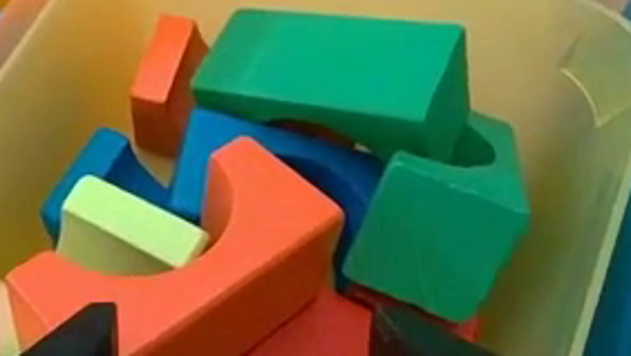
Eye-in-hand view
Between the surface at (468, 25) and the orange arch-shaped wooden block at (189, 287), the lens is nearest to the orange arch-shaped wooden block at (189, 287).
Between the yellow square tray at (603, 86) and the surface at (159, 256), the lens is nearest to the surface at (159, 256).
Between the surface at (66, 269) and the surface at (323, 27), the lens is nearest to the surface at (66, 269).
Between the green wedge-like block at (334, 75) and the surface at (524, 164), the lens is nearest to the green wedge-like block at (334, 75).
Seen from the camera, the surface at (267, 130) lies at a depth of 7.1 in.
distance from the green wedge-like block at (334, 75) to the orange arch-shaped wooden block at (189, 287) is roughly 2.7 in
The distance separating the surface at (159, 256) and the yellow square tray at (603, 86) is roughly 4.3 in.
